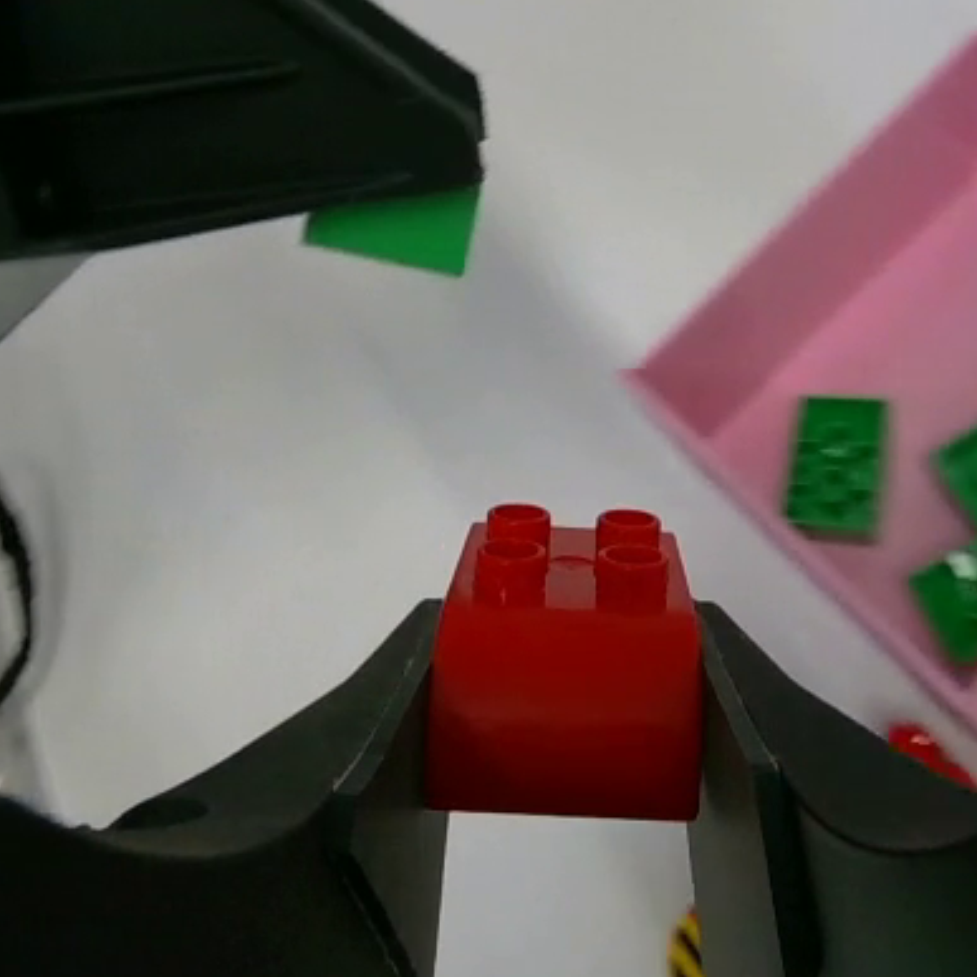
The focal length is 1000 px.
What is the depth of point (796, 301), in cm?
36.0
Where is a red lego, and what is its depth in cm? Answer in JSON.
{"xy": [569, 634], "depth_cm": 11.6}
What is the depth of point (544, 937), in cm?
34.8
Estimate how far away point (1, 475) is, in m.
0.560
